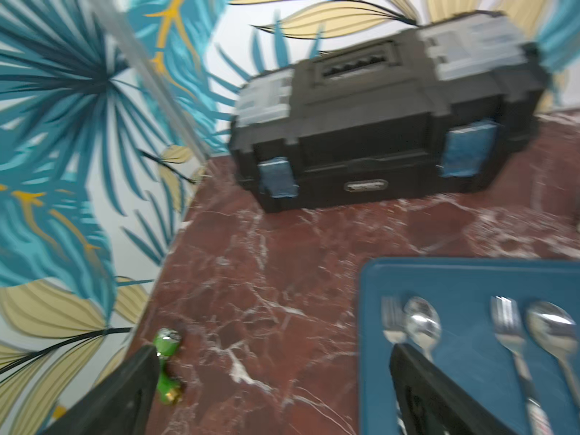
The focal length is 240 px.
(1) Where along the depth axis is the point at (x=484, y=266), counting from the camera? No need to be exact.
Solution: 14 in
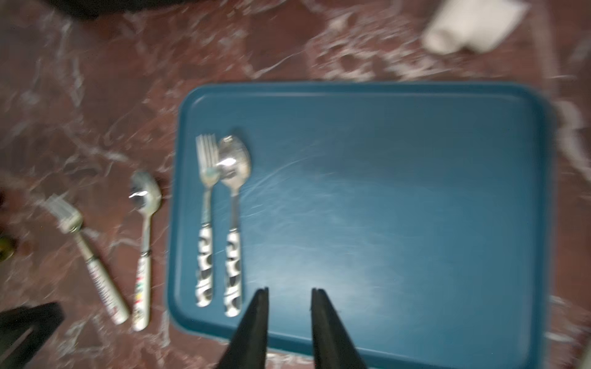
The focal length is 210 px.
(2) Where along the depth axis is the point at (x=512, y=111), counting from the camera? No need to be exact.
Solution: 8 in
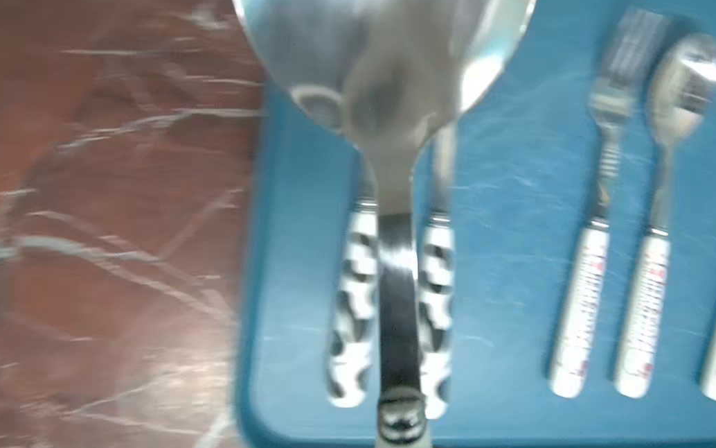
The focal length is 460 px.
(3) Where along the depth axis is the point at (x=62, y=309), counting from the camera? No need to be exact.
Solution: 8 in
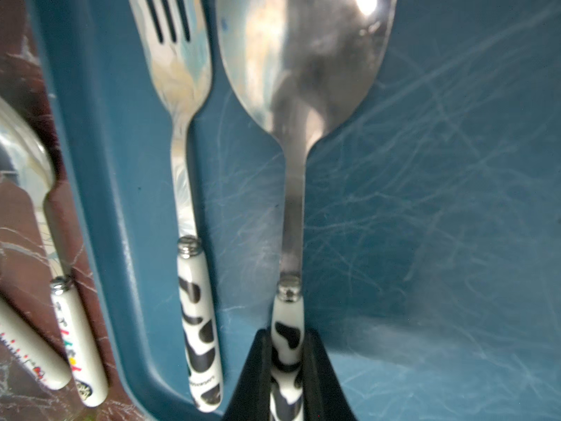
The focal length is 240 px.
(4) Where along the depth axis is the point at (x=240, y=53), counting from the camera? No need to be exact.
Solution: 3 in
